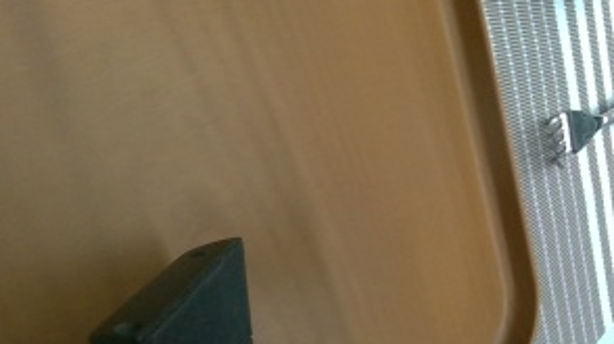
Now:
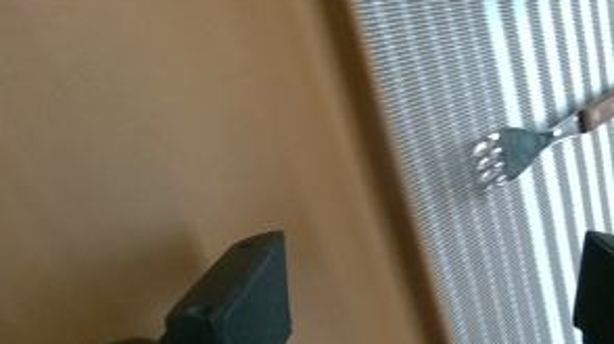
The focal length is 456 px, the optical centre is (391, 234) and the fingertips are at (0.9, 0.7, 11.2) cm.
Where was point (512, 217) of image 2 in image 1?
[572, 188]
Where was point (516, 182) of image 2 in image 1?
[576, 158]
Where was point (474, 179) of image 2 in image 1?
[546, 151]
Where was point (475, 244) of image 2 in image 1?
[545, 207]
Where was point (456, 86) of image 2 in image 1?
[534, 72]
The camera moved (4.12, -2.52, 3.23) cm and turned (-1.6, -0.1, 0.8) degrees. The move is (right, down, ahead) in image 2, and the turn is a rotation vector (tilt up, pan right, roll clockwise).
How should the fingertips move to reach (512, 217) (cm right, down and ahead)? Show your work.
Same point in image 1: (572, 188)
Lens distortion: small
Corrected for the turn = (572, 188) rotated by (1.6, 0.1, -0.8) degrees = (573, 173)
Shift in x = 573 - 512 = 61 px
Pixels from centre = 573 - 391 = 182 px
Depth = (focal length * move right - pixels from centre * move ahead) / shift = (456 * 4.12 - 182 * 3.23) / 61 = (1878.72 - 587.86) / 61 = 1290.86 / 61 = 21.2 cm
Right of the camera = (x - centre x) * depth / focal length = (512 - 391) * 21.2 / 456 = 5.6 cm
Down from the camera = (y - centre y) * depth / focal length = (217 - 234) * 21.2 / 456 = -0.8 cm
Offset = (right, down, depth) - fingertips = (5.6, -0.8, 21.2) - (0.9, 0.7, 11.2) = (4.7, -1.5, 10.0) cm
Between the fingers? no
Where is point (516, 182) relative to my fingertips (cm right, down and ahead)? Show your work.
Same point in image 1: (576, 158)
Lens distortion: small
Corrected for the turn = (576, 158) rotated by (1.6, 0.1, -0.8) degrees = (577, 142)
Shift in x = 577 - 516 = 61 px
Pixels from centre = 577 - 391 = 186 px
Depth = (focal length * move right - pixels from centre * move ahead) / shift = (456 * 4.12 - 186 * 3.23) / 61 = (1878.72 - 600.78) / 61 = 1277.94 / 61 = 20.9 cm
Right of the camera = (x - centre x) * depth / focal length = (516 - 391) * 20.9 / 456 = 5.7 cm
Down from the camera = (y - centre y) * depth / focal length = (182 - 234) * 20.9 / 456 = -2.4 cm
Offset = (right, down, depth) - fingertips = (5.7, -2.4, 20.9) - (0.9, 0.7, 11.2) = (4.8, -3.1, 9.7) cm
Between the fingers? no
